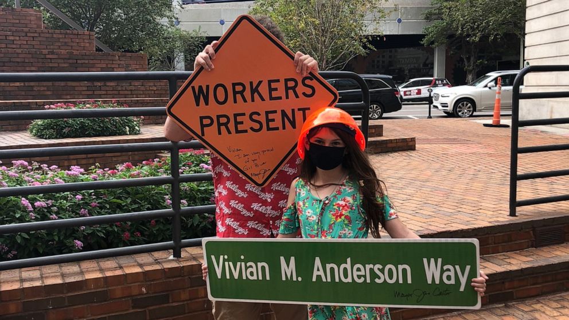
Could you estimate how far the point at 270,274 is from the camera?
2119 millimetres

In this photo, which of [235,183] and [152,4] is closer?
[235,183]

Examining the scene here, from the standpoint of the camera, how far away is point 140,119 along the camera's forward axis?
10.6 meters

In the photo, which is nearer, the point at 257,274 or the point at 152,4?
the point at 257,274

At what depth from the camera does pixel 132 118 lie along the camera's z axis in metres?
9.96

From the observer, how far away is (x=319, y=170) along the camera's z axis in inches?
88.8

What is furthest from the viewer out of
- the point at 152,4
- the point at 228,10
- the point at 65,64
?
the point at 228,10

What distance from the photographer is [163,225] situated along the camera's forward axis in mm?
3934

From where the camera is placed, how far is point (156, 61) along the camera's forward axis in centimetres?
2073

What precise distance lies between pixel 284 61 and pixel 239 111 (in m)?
0.31

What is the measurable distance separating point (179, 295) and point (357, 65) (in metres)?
42.4

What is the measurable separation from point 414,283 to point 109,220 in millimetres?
2040

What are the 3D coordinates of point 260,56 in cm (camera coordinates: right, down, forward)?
(-11, -47, 245)

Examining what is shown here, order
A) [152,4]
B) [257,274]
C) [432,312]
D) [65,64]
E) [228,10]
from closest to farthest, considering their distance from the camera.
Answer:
[257,274], [432,312], [65,64], [152,4], [228,10]

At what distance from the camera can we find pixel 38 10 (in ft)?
47.6

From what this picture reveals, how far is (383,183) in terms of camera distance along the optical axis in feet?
7.24

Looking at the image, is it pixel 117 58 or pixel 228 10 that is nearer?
pixel 117 58

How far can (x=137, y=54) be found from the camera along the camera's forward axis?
537 inches

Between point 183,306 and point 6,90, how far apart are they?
9.67 metres

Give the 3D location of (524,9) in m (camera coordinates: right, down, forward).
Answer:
(13.67, -8.58, 30.64)

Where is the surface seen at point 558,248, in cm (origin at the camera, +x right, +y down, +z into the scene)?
(232, 75, 454)

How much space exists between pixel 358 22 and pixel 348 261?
14.1m

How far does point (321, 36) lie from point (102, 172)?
9880mm
